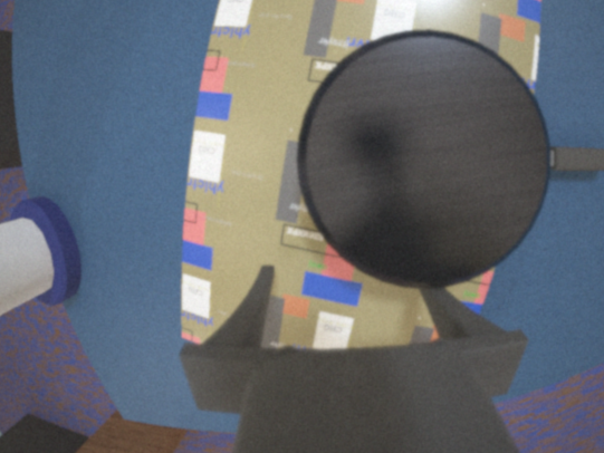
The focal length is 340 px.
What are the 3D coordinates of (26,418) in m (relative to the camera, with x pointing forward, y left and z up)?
(1.594, 2.027, -1.439)

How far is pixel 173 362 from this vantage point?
0.227 m

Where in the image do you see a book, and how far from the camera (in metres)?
(266, 97), 0.132 metres

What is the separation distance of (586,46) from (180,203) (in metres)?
0.258

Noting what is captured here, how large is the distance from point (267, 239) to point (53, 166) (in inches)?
7.85

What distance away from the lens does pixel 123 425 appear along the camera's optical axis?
3.296ft

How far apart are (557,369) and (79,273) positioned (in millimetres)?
358

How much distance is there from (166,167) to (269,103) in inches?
3.52

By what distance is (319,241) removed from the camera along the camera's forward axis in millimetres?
143

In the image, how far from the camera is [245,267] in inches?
6.03

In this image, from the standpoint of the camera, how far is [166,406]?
0.244 metres

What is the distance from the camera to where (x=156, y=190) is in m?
0.194

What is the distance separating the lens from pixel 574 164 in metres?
0.128

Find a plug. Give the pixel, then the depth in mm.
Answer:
[581,158], 126 mm

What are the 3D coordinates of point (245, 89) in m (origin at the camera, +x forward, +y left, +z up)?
(0.133, 0.025, 0.058)

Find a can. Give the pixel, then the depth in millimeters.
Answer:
(423, 158), 93 millimeters

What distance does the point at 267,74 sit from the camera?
0.130m
